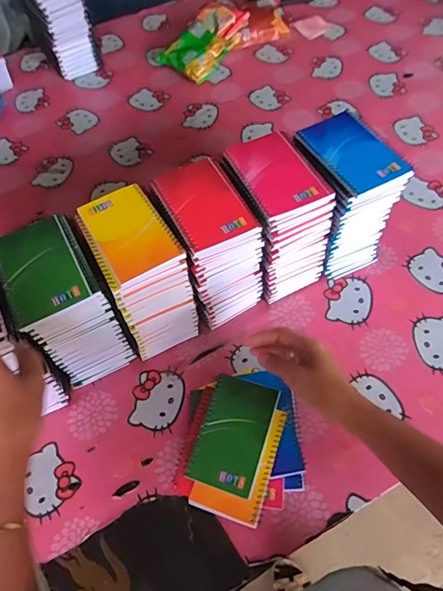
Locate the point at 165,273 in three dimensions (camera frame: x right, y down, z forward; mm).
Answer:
(-64, -25, 488)

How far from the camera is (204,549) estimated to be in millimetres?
498

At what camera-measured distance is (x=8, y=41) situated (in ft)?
6.952

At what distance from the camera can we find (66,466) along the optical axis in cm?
55.3

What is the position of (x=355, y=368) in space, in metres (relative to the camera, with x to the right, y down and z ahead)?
(0.189, 0.103, 0.603)

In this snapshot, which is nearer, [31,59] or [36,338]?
[36,338]

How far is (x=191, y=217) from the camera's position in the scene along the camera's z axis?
0.498 meters

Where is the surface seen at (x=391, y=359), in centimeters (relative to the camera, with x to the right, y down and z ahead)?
(24.1, 9.1, 60.9)

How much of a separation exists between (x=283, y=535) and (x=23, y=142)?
2.844 feet

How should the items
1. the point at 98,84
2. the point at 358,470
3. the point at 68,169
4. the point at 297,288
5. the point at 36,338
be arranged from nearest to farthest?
the point at 36,338 → the point at 358,470 → the point at 297,288 → the point at 68,169 → the point at 98,84

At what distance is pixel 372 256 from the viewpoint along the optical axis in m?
0.677

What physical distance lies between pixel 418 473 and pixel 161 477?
0.298m

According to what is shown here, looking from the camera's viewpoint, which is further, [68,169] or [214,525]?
[68,169]

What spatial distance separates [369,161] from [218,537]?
48.3cm

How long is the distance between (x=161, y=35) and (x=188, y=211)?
2.716 feet

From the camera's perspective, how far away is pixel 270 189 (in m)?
0.512

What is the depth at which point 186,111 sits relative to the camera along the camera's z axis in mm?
923

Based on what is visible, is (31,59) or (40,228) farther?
(31,59)

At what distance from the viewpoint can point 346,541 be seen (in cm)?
126.9

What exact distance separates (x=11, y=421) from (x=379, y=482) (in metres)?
0.419

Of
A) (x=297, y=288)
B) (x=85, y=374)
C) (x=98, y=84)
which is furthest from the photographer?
(x=98, y=84)

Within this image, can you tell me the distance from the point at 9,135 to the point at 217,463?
0.784m

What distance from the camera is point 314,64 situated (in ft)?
3.275
